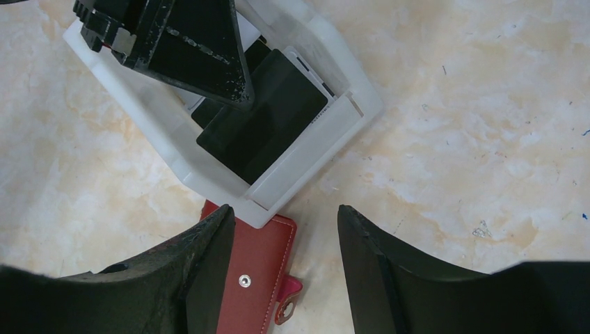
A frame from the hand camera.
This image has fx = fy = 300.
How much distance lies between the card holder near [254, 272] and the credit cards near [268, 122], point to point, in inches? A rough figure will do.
4 inches
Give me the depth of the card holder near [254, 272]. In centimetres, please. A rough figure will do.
22 centimetres
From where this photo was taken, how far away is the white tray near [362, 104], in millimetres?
197 millimetres
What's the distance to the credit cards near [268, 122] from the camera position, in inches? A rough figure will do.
8 inches
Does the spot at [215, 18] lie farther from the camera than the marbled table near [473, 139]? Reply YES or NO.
NO
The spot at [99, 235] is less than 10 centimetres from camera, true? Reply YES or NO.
NO
